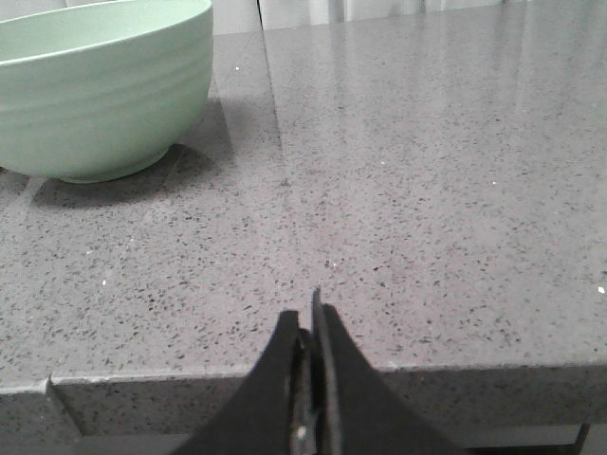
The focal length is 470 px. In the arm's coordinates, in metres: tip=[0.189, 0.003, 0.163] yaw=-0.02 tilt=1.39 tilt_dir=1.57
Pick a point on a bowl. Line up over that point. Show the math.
Bowl: at (104, 81)
Going straight down, the gripper lands: below the picture
Gap right in the picture ≈ -0.105 m
Gap up in the picture ≈ 0.171 m
Picture right, in the arm's axes = (cos(yaw), sin(yaw)) = (cos(-0.02), sin(-0.02)) = (1.000, -0.020)
Picture up, in the arm's axes = (-sin(yaw), cos(yaw)) = (0.020, 1.000)
Move = gap right × picture right + gap up × picture up = -0.105 × (1.000, -0.020) + 0.171 × (0.020, 1.000) = (-0.102, 0.173) m
Goal = tip + move = (0.189, 0.003) + (-0.102, 0.173) = (0.087, 0.176) m
Distance to move = √((-0.102)² + 0.173²) = 0.201 m
Already lined up (within 0.02 m)? 0.201 ≥ 0.02, so no
